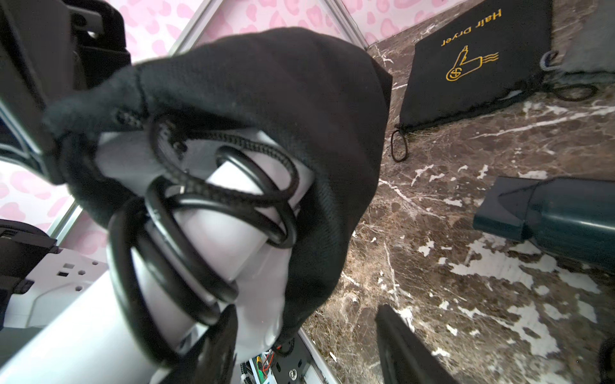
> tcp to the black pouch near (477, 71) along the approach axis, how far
0.335 m
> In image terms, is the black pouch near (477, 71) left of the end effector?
No
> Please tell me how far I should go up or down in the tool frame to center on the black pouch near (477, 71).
0.097 m up
